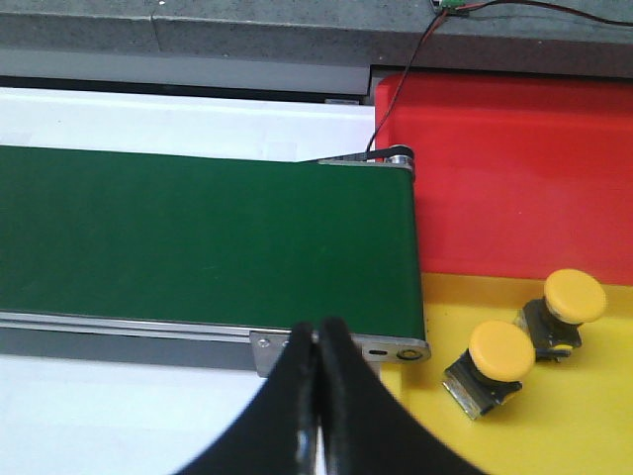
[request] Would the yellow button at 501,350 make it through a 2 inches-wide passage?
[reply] yep
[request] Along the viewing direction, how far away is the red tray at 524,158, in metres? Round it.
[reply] 0.50 metres
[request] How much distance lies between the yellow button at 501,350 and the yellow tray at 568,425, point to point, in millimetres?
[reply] 99 millimetres
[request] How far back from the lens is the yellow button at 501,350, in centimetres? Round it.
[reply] 29 centimetres
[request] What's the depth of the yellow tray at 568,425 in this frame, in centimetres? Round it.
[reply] 34 centimetres
